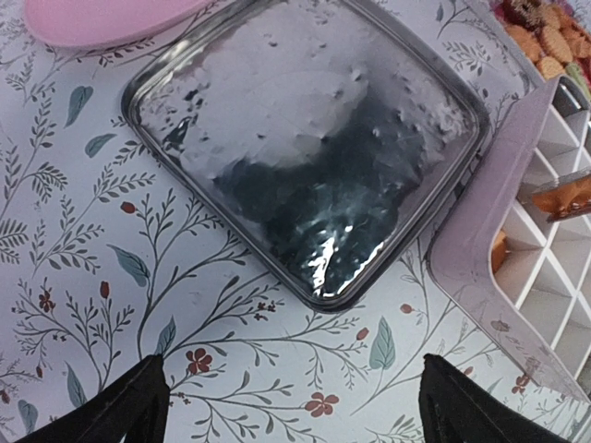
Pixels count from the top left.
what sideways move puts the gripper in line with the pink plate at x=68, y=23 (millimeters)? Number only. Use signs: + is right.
-171
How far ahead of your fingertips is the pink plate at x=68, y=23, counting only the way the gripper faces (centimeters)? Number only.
15.0
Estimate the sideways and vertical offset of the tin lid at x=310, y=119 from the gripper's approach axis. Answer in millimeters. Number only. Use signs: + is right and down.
[10, -62]
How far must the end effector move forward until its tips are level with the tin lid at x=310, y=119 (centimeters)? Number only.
12.6
